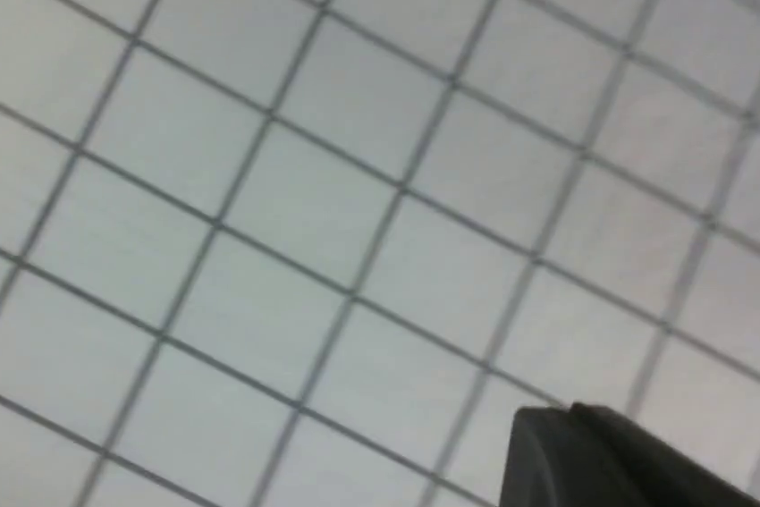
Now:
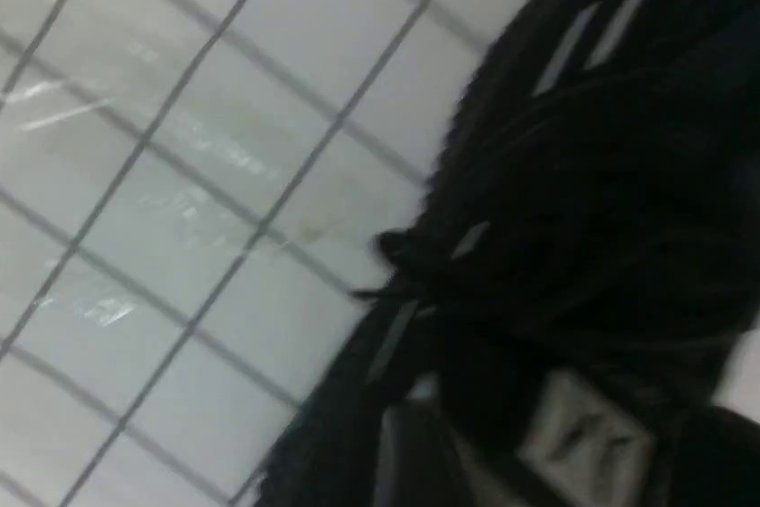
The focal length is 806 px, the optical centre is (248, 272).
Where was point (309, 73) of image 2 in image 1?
out of view
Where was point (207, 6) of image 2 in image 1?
out of view
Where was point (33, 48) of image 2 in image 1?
out of view
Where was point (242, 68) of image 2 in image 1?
out of view
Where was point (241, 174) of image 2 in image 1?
out of view
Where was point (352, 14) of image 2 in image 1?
out of view
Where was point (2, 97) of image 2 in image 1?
out of view
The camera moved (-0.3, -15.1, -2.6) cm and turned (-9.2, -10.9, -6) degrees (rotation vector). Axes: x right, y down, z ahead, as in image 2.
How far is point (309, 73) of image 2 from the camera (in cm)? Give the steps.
Match in image 1: out of view, so can't triangulate
Depth ≈ 24.9 cm
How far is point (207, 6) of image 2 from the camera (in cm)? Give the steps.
Match in image 1: out of view, so can't triangulate
Depth ≈ 24.9 cm
